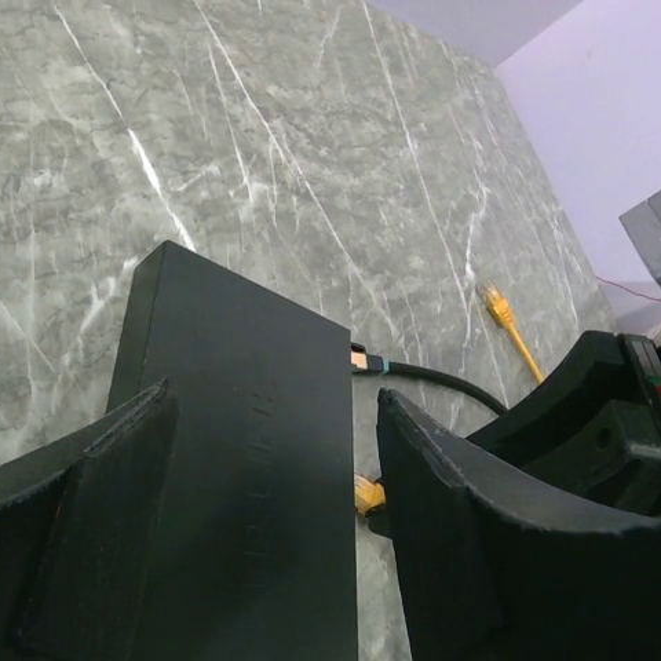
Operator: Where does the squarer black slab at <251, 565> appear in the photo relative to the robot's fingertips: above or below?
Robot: Below.
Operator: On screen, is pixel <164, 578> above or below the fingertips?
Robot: Below.
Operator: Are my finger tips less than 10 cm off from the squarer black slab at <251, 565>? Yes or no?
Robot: Yes.
